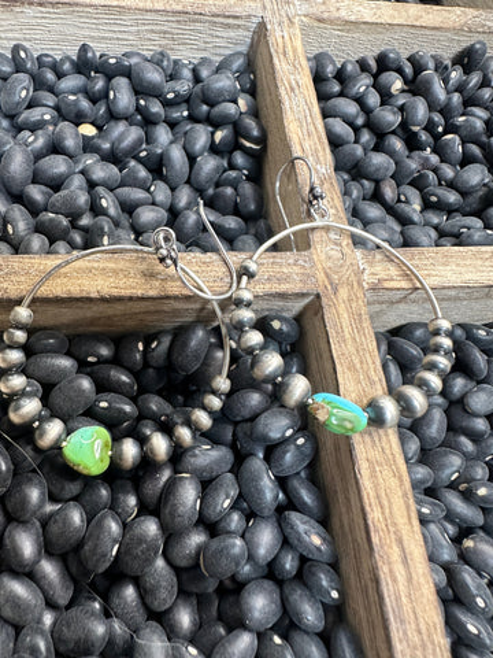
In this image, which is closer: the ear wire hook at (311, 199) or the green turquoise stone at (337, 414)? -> The green turquoise stone sits closer.
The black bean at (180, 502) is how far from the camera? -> I'd say 14.3 cm.
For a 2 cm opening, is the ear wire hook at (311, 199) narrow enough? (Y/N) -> Y.
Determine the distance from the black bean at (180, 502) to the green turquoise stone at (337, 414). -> Close to 2.9 cm.
